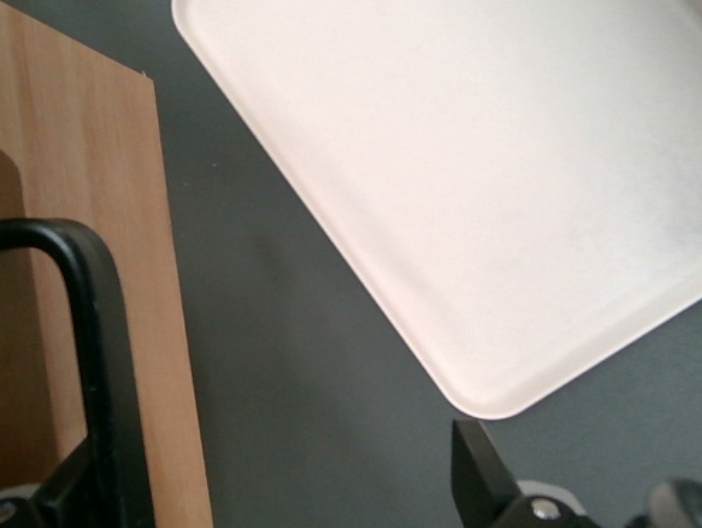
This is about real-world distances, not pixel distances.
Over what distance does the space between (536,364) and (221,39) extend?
315mm

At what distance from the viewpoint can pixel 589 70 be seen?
0.348 meters

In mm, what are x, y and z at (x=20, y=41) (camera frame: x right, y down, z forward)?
(-108, -72, 168)

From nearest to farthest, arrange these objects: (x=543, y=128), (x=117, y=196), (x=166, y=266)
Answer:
(x=117, y=196), (x=166, y=266), (x=543, y=128)

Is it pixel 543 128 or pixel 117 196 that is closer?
pixel 117 196

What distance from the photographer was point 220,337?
410 millimetres

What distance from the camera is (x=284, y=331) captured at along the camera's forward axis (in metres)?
0.401

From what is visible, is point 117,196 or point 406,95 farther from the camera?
point 406,95

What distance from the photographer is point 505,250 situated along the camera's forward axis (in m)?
0.368

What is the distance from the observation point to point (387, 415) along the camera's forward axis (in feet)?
1.294

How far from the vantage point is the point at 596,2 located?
0.343m

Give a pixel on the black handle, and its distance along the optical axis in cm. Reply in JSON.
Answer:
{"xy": [102, 328], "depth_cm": 12.1}

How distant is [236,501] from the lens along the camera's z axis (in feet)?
1.381

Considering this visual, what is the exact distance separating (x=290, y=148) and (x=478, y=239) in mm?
144

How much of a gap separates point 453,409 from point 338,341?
0.092 metres

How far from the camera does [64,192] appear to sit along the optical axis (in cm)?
17.9

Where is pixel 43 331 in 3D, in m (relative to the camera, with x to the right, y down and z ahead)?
(-0.090, 0.020, 0.155)

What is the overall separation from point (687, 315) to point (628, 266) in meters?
0.047
